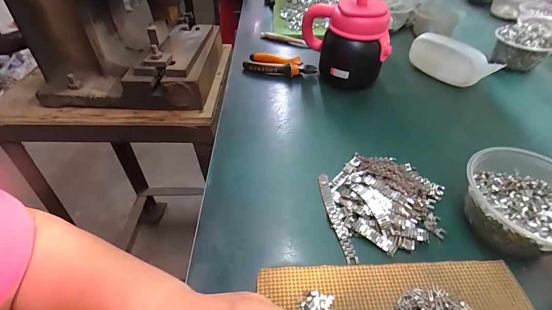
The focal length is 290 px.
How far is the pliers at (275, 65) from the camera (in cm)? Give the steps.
Edges: (242, 62), (317, 71)
True size across the view ≈ 15.7 cm
Apparent size = √((317 − 242)² + (71 − 62)²) = 76 px
Distance = focal length × true size / apparent size = 290 × 15.7 / 76 = 59.9 cm
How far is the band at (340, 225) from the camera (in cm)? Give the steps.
Edges: (319, 176), (353, 264)
True size across the view ≈ 11.8 cm
Apparent size = √((353 − 319)² + (264 − 176)²) = 94 px
Distance = focal length × true size / apparent size = 290 × 11.8 / 94 = 36.4 cm
